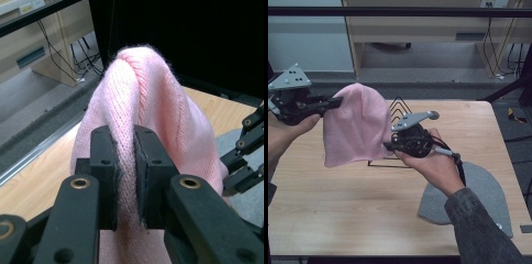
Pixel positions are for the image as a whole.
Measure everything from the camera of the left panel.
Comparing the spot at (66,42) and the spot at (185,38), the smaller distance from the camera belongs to the spot at (185,38).
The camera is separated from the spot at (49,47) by 1.5 m.
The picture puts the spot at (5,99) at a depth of 1.7 m.
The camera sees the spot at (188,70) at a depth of 1.5 m.
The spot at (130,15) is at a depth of 1.5 m.
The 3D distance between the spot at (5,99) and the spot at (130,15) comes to 1.1 m.
